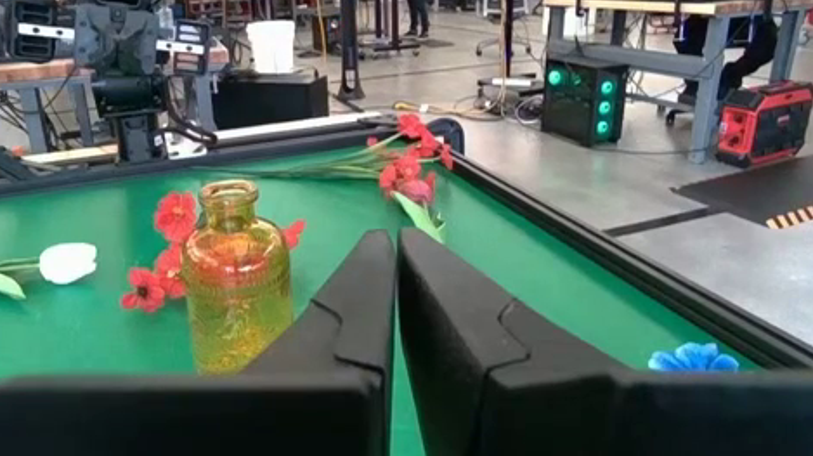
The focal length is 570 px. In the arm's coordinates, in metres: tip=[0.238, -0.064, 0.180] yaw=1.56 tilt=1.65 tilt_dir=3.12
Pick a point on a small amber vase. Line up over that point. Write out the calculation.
Small amber vase: at (236, 252)
Going straight down, the gripper lands: below the picture
Gap right in the picture ≈ -0.064 m
Gap up in the picture ≈ 0.181 m
Picture right, in the arm's axes = (cos(yaw), sin(yaw)) = (cos(1.56), sin(1.56)) = (0.011, 1.000)
Picture up, in the arm's axes = (-sin(yaw), cos(yaw)) = (-1.000, 0.011)
Move = gap right × picture right + gap up × picture up = -0.064 × (0.011, 1.000) + 0.181 × (-1.000, 0.011) = (-0.182, -0.062) m
Goal = tip + move = (0.238, -0.064) + (-0.182, -0.062) = (0.056, -0.126) m
Distance to move = √((-0.182)² + (-0.062)²) = 0.192 m
Lined up before moving (within 0.02 m)? 0.192 ≥ 0.02, so no
